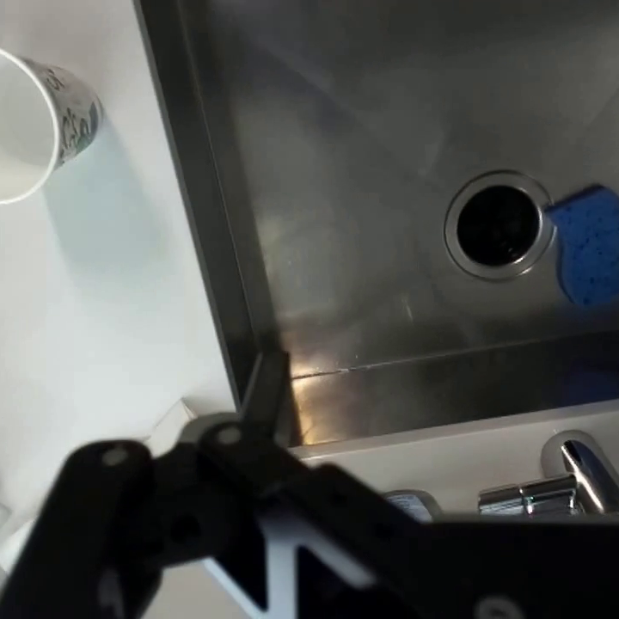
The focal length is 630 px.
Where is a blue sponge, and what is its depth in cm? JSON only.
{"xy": [589, 217], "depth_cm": 64.3}
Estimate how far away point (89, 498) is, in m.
0.096
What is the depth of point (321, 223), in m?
0.663
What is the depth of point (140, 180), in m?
0.468
